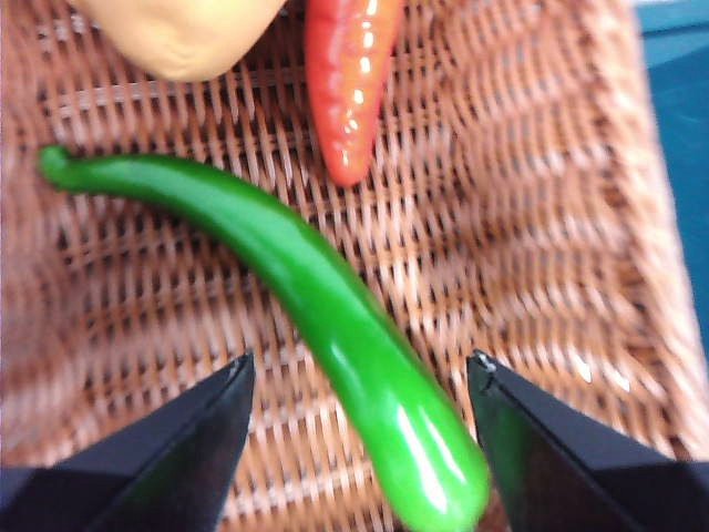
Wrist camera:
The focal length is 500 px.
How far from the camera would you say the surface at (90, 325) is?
16.0 cm
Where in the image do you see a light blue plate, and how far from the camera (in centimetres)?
I can't spot any light blue plate.
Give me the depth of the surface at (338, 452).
17.2 cm
